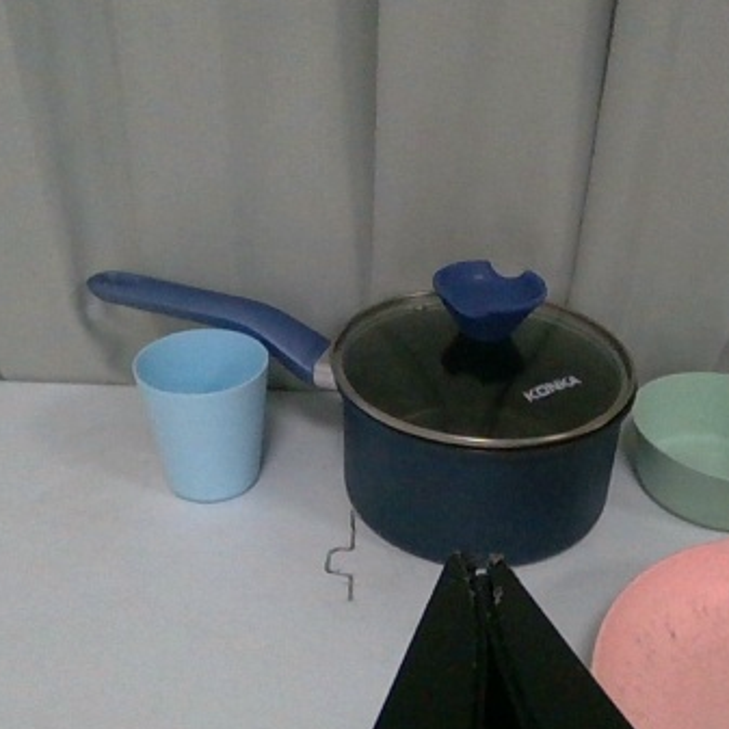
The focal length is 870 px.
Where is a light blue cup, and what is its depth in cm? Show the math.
Pixel: (223, 431)
Edge pixels: (200, 329), (200, 500)
Span in pixels = 500 - 329 = 171 px
Physical span ≈ 10.3 cm
Depth = focal length · physical span / span in pixels = 870 · 10.3 / 171 = 52.4 cm
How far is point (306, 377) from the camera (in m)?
0.520
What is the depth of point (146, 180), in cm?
51.6
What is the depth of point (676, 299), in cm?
56.0
